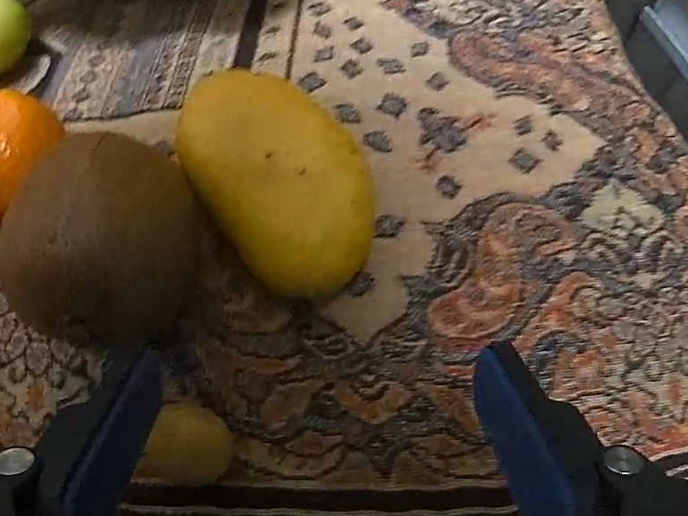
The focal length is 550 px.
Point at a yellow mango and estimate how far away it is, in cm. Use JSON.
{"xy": [278, 180], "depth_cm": 14.6}
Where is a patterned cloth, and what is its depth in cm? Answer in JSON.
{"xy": [487, 144], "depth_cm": 18.9}
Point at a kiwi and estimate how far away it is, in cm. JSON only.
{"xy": [95, 233], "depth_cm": 12.2}
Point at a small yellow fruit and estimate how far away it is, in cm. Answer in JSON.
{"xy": [184, 442], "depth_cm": 12.3}
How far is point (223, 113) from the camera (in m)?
0.155
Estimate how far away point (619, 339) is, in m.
0.151
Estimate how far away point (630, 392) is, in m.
0.142
